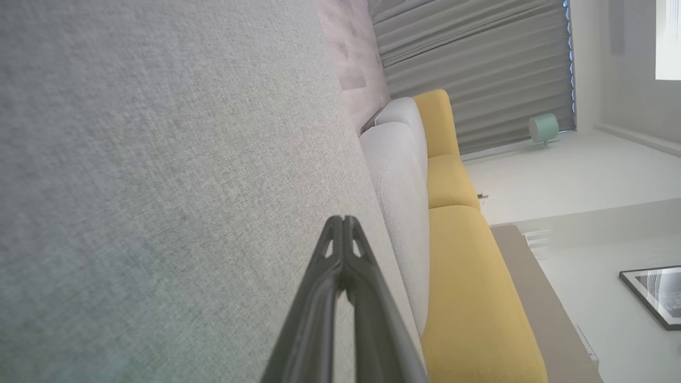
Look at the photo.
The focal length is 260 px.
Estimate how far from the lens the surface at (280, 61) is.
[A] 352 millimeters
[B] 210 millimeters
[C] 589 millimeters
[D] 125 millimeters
B
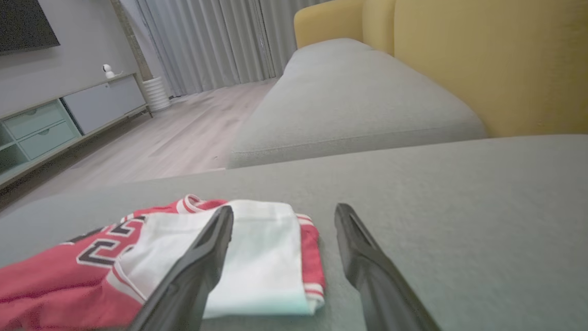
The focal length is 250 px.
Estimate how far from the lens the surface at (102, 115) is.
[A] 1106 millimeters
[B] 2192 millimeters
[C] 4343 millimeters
B
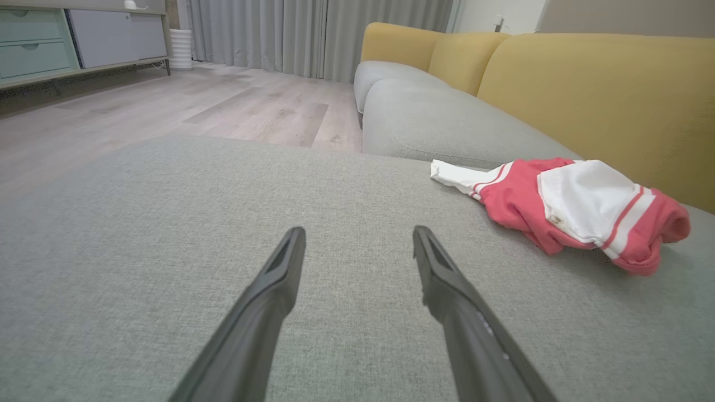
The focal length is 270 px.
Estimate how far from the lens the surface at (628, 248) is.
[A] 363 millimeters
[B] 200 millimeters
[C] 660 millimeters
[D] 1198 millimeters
B
